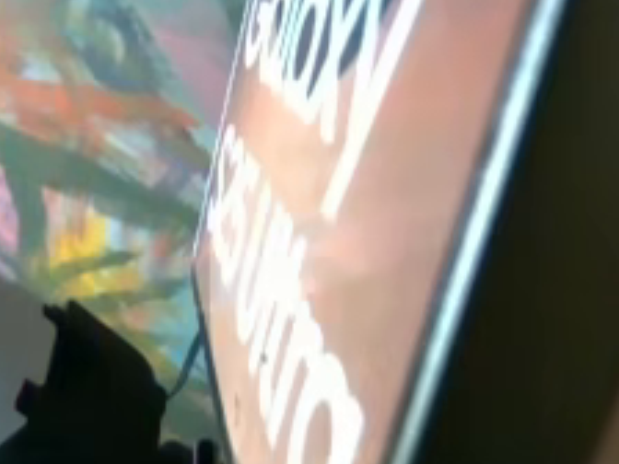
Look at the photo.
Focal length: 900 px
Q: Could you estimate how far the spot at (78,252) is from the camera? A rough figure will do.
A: Somewhere near 1228 mm.
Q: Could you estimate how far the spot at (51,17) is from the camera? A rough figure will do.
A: Depth: 929 mm.
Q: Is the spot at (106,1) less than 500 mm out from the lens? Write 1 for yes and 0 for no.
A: 0
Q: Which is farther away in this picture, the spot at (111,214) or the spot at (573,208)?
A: The spot at (111,214) is further away.
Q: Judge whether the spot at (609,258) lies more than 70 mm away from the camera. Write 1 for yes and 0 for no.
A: 0
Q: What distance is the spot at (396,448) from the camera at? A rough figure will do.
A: Roughly 39 mm.
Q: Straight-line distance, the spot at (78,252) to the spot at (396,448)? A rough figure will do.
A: About 1233 mm apart.
